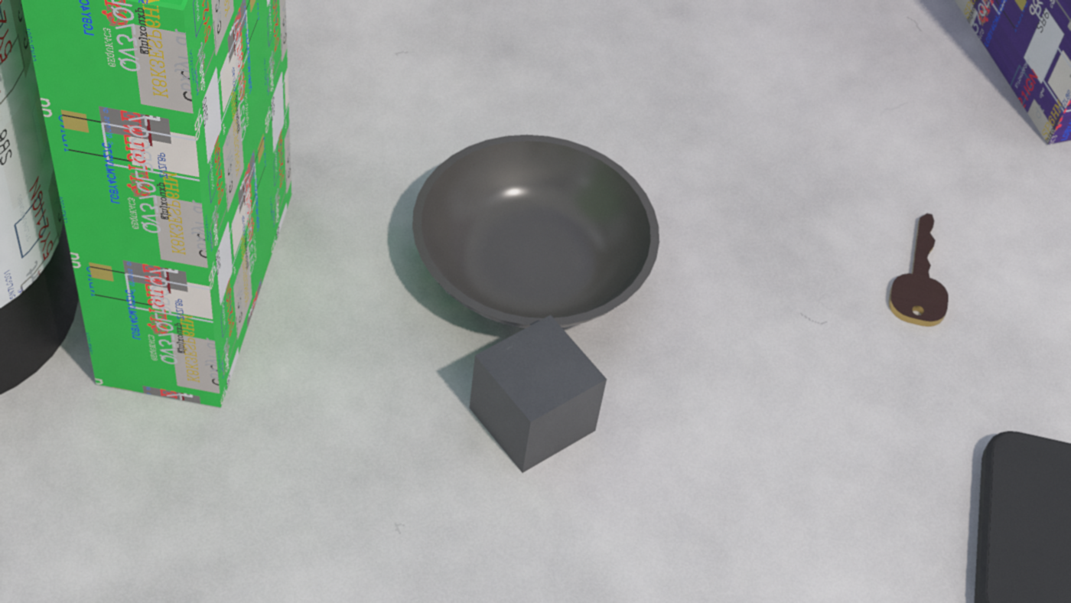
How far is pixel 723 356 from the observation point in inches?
22.51

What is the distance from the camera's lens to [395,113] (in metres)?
0.625

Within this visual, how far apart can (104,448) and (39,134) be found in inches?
3.98

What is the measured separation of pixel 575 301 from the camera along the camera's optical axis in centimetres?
57.4

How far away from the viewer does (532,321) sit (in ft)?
1.793

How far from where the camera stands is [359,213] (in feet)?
1.951

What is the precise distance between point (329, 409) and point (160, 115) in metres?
0.138

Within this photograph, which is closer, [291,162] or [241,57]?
[241,57]

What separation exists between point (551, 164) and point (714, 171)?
64 mm

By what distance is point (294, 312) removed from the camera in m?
0.566

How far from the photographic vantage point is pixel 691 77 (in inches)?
25.61

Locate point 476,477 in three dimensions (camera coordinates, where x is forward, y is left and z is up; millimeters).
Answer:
(534, 18, -55)

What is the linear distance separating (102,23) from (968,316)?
31.8cm

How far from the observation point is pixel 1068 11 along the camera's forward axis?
2.022ft

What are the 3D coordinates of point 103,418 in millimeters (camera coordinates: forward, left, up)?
(535, 135, -37)

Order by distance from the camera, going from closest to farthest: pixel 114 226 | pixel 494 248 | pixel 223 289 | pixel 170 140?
pixel 170 140 < pixel 114 226 < pixel 223 289 < pixel 494 248
